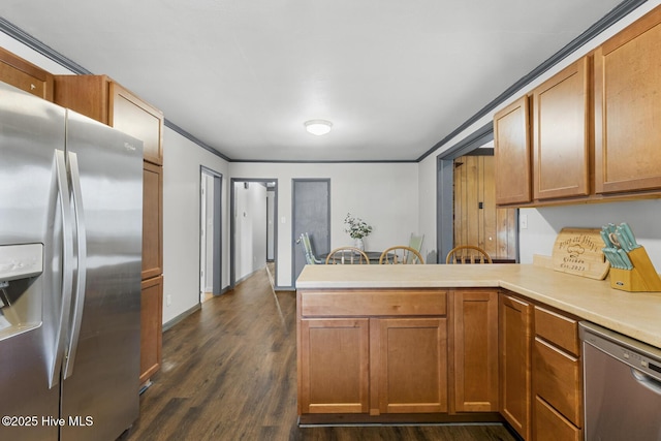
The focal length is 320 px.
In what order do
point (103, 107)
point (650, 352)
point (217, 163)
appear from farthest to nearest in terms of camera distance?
point (217, 163) > point (103, 107) > point (650, 352)

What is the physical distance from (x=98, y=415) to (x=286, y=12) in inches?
90.2

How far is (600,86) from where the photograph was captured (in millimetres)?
1519

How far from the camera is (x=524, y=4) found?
1679 millimetres

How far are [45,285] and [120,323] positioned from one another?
527 mm

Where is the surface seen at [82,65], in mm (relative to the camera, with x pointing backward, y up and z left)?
(-2318, 1128, 1808)

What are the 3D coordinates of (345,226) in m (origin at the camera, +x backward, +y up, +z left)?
(-5.85, -0.11, -0.27)

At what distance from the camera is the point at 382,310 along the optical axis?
1.88m

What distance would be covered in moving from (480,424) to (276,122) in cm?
327

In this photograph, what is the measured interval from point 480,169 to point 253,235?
16.7 ft

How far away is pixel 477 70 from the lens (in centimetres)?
241

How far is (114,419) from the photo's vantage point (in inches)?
66.6

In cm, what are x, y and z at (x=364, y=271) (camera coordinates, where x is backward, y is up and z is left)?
(-228, -36, -24)

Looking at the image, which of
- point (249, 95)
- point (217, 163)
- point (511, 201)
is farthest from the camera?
point (217, 163)

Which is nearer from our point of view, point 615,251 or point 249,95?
point 615,251

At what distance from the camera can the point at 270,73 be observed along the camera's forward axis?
2.43 metres

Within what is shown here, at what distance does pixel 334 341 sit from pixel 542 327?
1.07 metres

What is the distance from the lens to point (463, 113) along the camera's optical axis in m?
3.34

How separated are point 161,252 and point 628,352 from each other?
2.72 meters

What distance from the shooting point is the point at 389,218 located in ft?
19.3

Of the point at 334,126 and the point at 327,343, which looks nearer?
the point at 327,343

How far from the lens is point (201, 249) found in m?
5.03

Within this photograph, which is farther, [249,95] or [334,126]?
[334,126]
